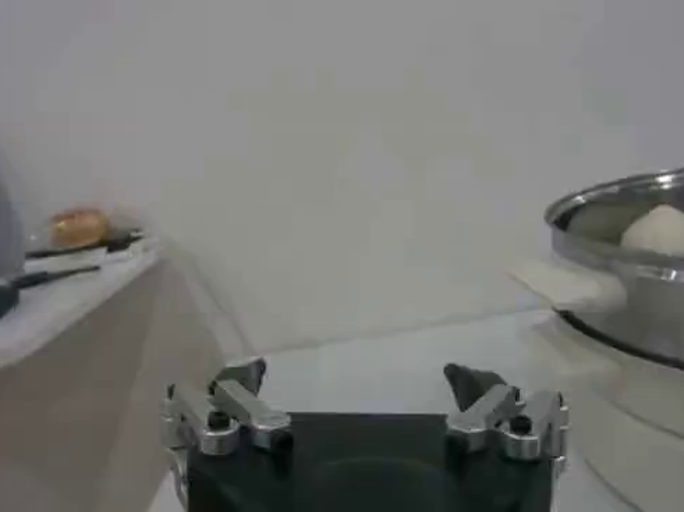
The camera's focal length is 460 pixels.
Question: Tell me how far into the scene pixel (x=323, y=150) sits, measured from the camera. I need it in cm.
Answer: Roughly 69 cm.

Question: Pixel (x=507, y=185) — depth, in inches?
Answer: Roughly 27 in.

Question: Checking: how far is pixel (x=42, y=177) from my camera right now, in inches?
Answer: About 29 in.

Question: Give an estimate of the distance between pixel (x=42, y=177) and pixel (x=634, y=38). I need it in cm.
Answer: It's about 90 cm.

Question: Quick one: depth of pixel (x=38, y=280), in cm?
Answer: About 63 cm.

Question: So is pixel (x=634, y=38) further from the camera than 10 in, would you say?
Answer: yes

